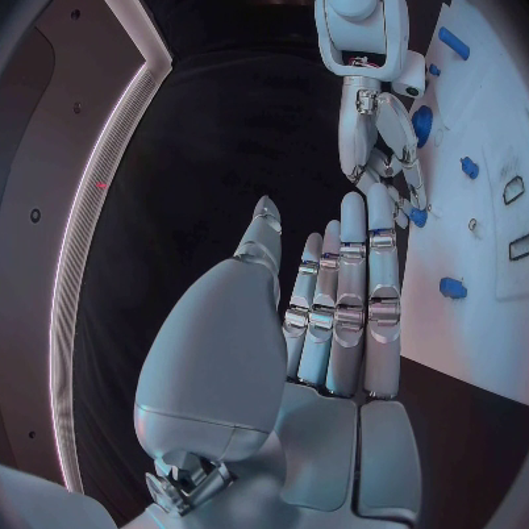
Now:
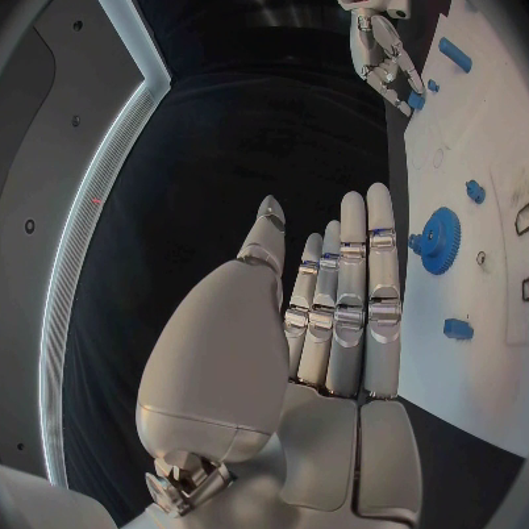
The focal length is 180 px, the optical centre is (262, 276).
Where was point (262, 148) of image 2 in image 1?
[267, 125]
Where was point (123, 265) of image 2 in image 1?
[130, 246]
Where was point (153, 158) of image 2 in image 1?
[157, 139]
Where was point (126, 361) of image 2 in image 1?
[137, 339]
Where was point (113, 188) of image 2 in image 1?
[117, 172]
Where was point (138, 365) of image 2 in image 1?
[148, 342]
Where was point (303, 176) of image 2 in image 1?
[308, 153]
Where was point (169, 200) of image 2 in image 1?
[175, 179]
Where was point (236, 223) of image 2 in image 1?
[242, 198]
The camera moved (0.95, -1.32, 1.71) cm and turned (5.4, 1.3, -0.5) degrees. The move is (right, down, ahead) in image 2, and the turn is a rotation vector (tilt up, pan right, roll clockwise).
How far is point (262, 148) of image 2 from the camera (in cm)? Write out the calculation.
Same point in image 1: (267, 125)
Lens distortion: too large to triangulate
Depth ≈ 65.2 cm
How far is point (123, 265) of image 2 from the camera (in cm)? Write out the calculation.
Same point in image 1: (130, 246)
Lens distortion: too large to triangulate
Depth ≈ 69.4 cm
